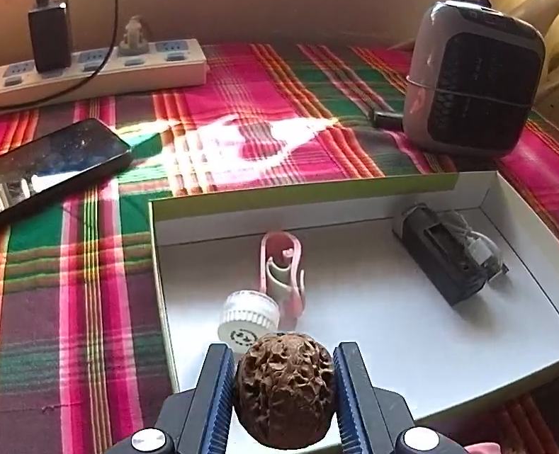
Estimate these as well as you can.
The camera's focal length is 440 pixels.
The camera sees the shallow white box at [536, 228] at a depth of 0.256 m.
The shallow white box at [536, 228] and the power strip at [80, 67] sit about 0.417 m from each other.
The distance between the lens and the brown wrinkled walnut at [285, 393] is 0.099 m.
Point [323, 208] lies at roughly 0.265 m from the camera.
